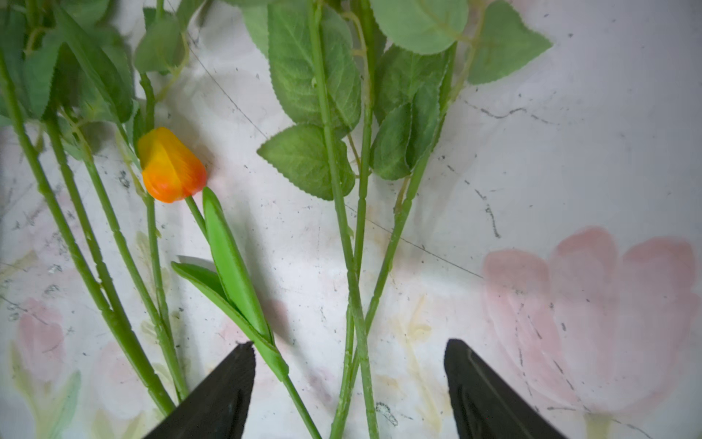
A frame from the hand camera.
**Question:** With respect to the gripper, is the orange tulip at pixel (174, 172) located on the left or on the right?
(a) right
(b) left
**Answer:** b

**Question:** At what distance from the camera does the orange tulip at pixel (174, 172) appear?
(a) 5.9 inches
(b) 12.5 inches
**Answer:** a

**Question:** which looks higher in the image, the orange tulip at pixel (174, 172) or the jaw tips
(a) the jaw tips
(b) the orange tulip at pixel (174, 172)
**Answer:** b

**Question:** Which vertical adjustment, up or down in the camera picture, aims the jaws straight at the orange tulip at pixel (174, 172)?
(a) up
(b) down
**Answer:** a

